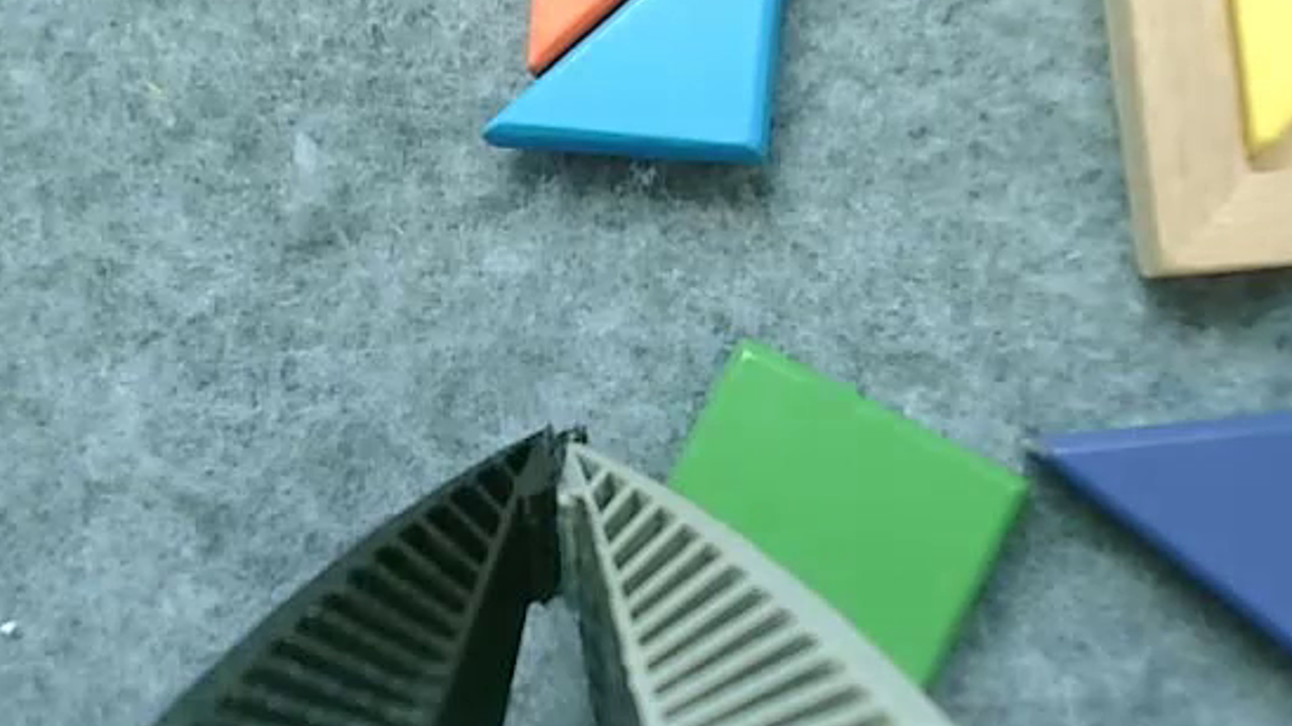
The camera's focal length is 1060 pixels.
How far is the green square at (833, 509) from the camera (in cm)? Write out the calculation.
Physical size ≈ 3.5 cm
Opposite edges: (689, 434), (981, 587)
Size in pixels = sqrt((981 - 689)^2 + (587 - 434)^2) = 330 px
Distance from the camera = focal length * physical size / size in pixels = 1060 * 3.5 / 330 = 11.2 cm
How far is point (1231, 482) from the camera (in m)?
0.112
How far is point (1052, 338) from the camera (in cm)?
12.4
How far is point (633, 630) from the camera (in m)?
0.093
